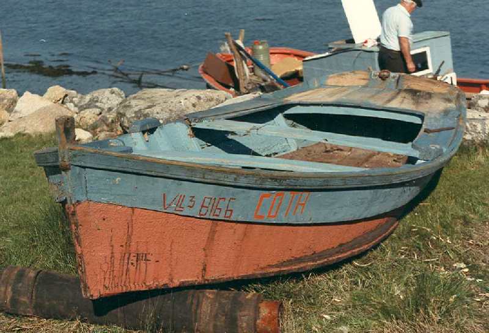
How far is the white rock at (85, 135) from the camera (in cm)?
1196.5
